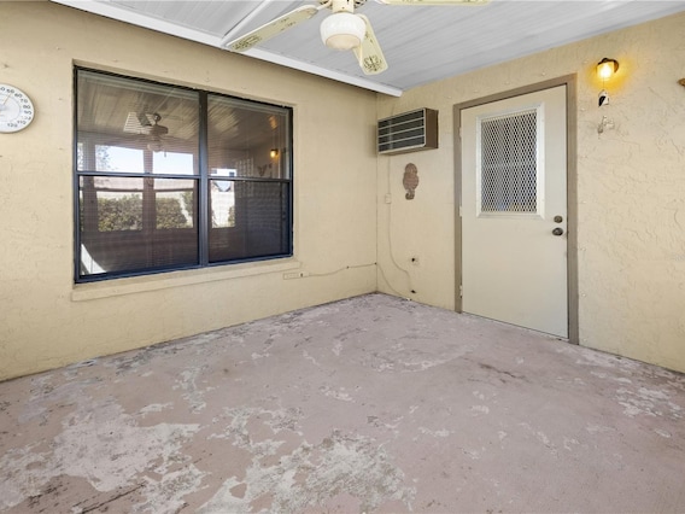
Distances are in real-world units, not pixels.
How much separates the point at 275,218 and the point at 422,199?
1.78m

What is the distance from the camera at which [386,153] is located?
15.8 feet

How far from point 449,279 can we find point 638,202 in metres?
1.86

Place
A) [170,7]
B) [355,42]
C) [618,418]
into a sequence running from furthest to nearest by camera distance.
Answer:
[170,7] → [618,418] → [355,42]

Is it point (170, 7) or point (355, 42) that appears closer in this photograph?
point (355, 42)

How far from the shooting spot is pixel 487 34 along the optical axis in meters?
3.12

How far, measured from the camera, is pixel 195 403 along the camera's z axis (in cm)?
228

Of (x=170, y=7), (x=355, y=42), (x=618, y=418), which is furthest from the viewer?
(x=170, y=7)

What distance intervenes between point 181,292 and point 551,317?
3.39 metres

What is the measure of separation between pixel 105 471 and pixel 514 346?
118 inches

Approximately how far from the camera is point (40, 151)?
8.58 feet

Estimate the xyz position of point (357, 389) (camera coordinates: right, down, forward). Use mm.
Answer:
(97, 876, 2502)

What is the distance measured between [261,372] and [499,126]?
3.22 meters

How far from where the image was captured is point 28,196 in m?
2.59

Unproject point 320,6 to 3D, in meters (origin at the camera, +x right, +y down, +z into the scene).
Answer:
(-0.11, -1.25, 1.87)

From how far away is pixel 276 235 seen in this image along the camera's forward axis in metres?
4.23

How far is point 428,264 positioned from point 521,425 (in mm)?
2601

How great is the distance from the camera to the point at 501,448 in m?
1.91

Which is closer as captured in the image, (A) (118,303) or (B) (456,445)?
(B) (456,445)

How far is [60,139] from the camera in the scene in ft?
8.84

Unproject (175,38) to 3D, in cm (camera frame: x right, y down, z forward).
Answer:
(-145, -190, 321)

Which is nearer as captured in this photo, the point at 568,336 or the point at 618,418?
the point at 618,418

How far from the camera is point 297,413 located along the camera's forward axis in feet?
7.22
